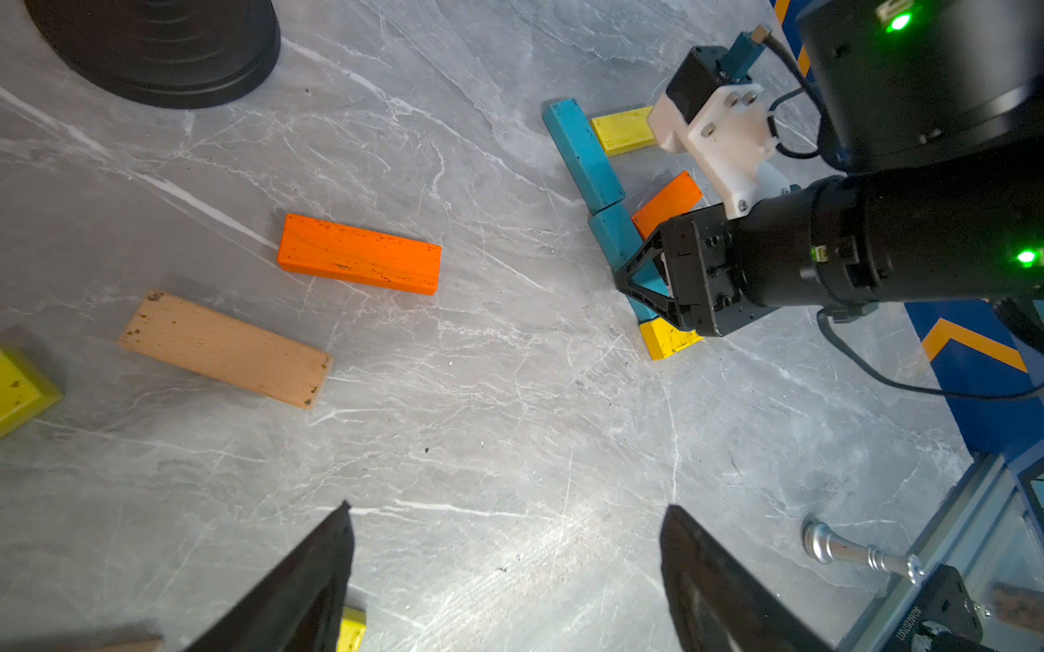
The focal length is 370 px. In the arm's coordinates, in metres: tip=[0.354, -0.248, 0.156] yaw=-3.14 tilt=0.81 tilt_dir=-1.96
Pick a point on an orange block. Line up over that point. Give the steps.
Orange block: pixel (328, 250)
Going straight down, the gripper lands at: (425, 469)
Error right in the picture ~ -0.065 m
Error up in the picture ~ 0.116 m
Picture right, in the arm's axes = (cos(yaw), sin(yaw)) = (cos(-3.14), sin(-3.14)) = (-1.000, -0.002)
Picture up, in the arm's axes = (-sin(yaw), cos(yaw)) = (0.002, -1.000)
Move = error right * picture right + error up * picture up = -0.065 * (-1.000, -0.002) + 0.116 * (0.002, -1.000) = (0.065, -0.116) m
New position = tip + move = (0.354, -0.248) + (0.065, -0.116) = (0.419, -0.364) m
Length of the move = sqrt(0.065**2 + (-0.116)**2) = 0.133 m
Lined up before the move (within 0.02 m)? 0.133 >= 0.02, so no
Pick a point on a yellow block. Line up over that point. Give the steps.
Yellow block: pixel (621, 130)
Going straight down, the gripper lands at: (425, 469)
Error right in the picture ~ 0.151 m
Error up in the picture ~ 0.258 m
Picture right, in the arm's axes = (cos(yaw), sin(yaw)) = (cos(-3.14), sin(-3.14)) = (-1.000, -0.002)
Picture up, in the arm's axes = (-sin(yaw), cos(yaw)) = (0.002, -1.000)
Move = error right * picture right + error up * picture up = 0.151 * (-1.000, -0.002) + 0.258 * (0.002, -1.000) = (-0.150, -0.258) m
New position = tip + move = (0.354, -0.248) + (-0.150, -0.258) = (0.204, -0.506) m
Length of the move = sqrt((-0.150)**2 + (-0.258)**2) = 0.298 m
Lined up before the move (within 0.02 m)? 0.298 >= 0.02, so no
